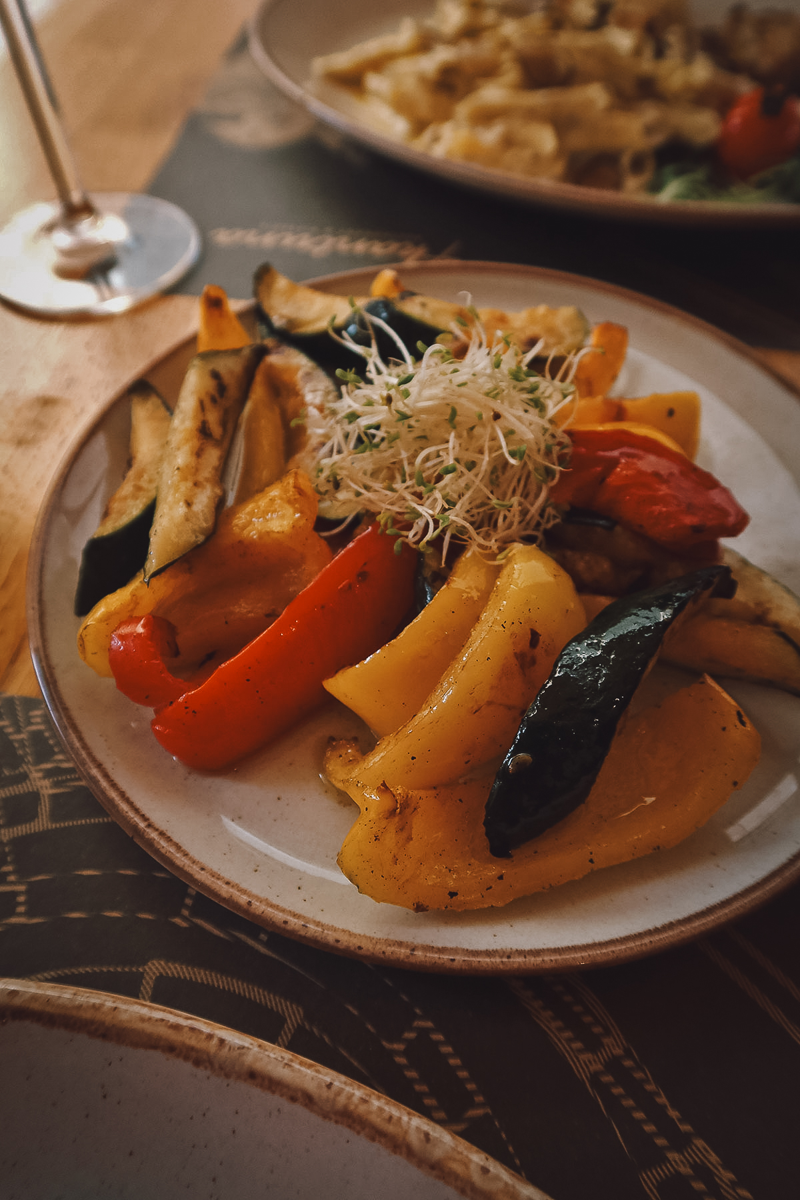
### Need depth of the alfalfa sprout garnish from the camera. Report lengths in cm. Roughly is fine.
30cm.

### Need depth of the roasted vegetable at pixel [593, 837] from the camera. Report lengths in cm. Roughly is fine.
22cm.

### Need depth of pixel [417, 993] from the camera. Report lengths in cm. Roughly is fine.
22cm.

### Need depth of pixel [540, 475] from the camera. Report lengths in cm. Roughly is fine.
29cm.

